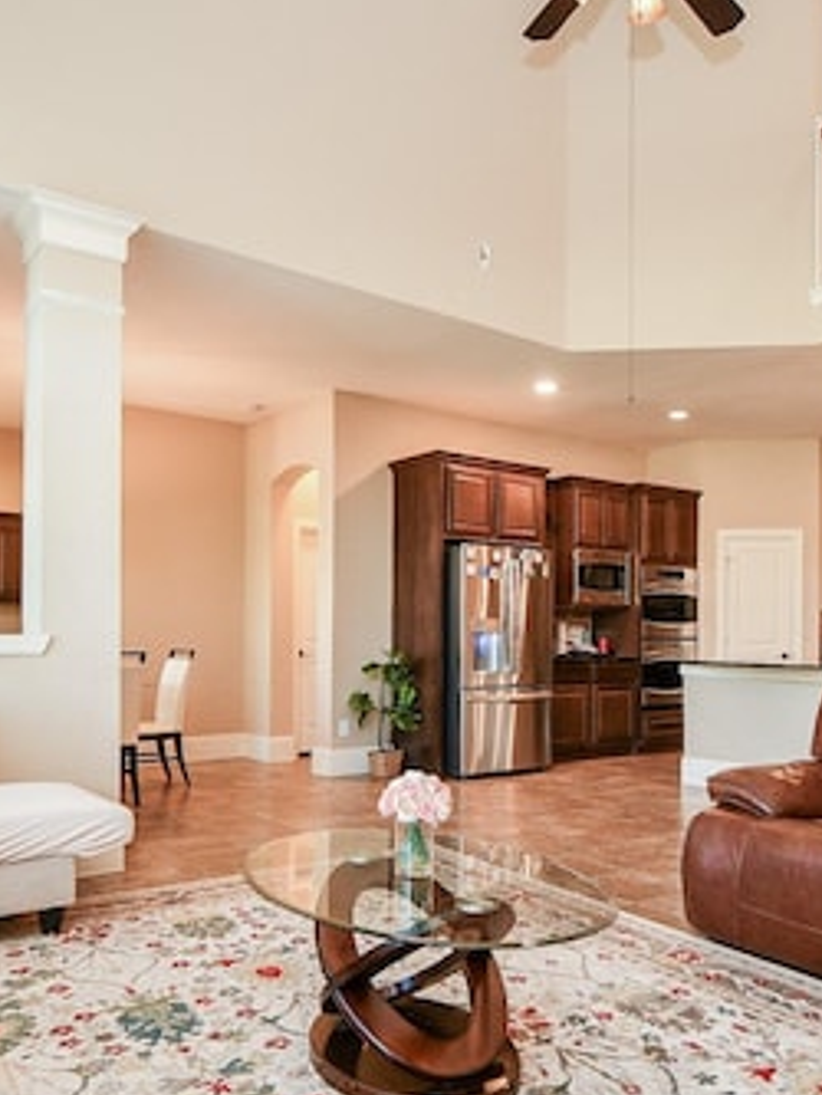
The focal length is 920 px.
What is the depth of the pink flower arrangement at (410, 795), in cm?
244.7
